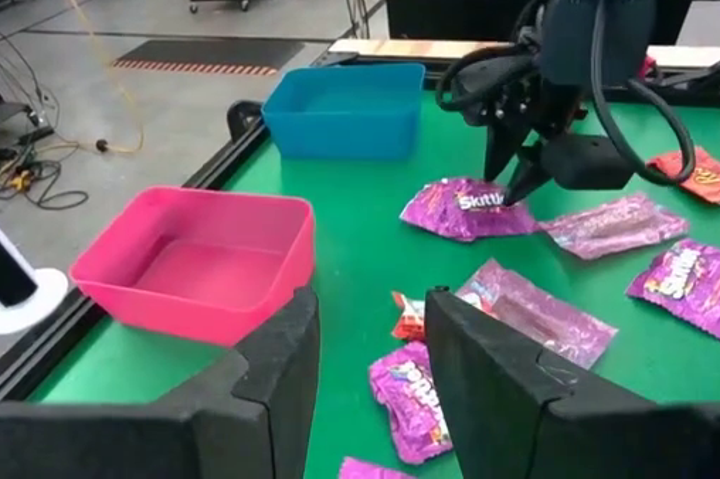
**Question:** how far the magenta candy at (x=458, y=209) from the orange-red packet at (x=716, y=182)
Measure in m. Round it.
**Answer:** 0.24 m

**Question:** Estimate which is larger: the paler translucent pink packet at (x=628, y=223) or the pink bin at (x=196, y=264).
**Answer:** the pink bin

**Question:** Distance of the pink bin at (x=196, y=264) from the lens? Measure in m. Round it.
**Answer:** 0.46 m

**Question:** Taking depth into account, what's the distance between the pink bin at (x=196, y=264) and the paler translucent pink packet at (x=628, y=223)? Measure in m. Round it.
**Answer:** 0.40 m

